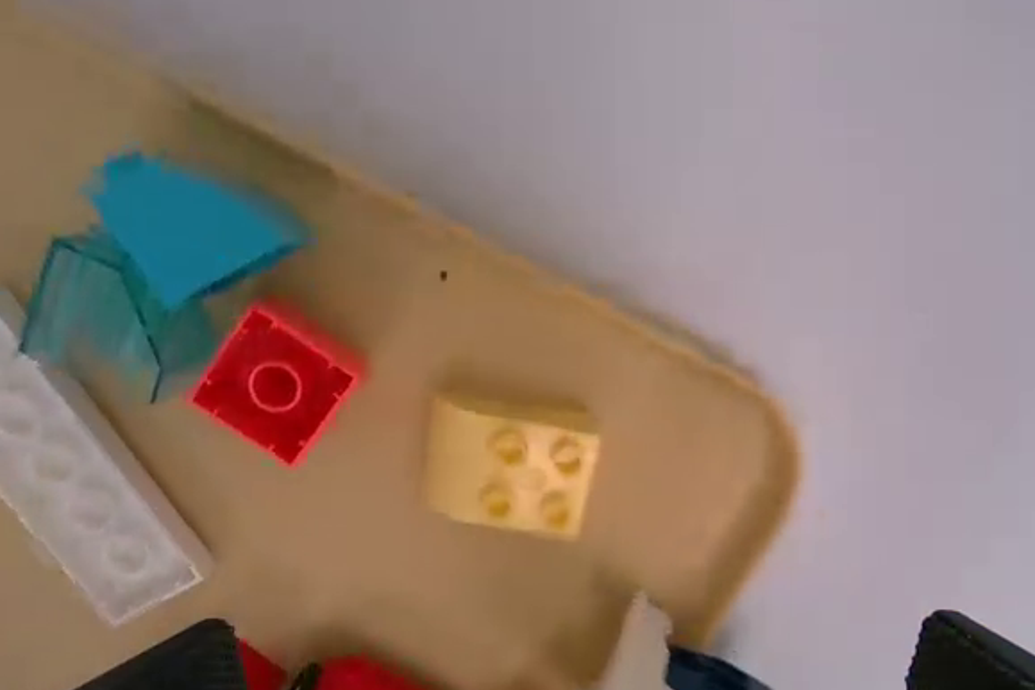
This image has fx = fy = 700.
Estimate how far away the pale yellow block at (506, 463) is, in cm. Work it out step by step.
Physical span ≈ 4.7 cm
Opposite edges: (428, 451), (592, 478)
Span in pixels = √((592 − 428)² + (478 − 451)²) = 166 px
Depth = focal length × physical span ÷ span in pixels = 700 × 4.7 ÷ 166 = 19.8 cm
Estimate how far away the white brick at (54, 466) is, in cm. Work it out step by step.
Physical span ≈ 3.7 cm
Opposite edges: (5, 505), (108, 426)
Span in pixels = √((108 − 5)² + (505 − 426)²) = 130 px
Depth = focal length × physical span ÷ span in pixels = 700 × 3.7 ÷ 130 = 19.9 cm
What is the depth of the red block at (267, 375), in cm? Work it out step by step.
Physical span ≈ 3.2 cm
Opposite edges: (223, 346), (330, 417)
Span in pixels = √((330 − 223)² + (417 − 346)²) = 128 px
Depth = focal length × physical span ÷ span in pixels = 700 × 3.2 ÷ 128 = 17.5 cm
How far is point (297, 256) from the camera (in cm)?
19.6
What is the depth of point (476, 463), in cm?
19.7
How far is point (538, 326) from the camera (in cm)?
20.6
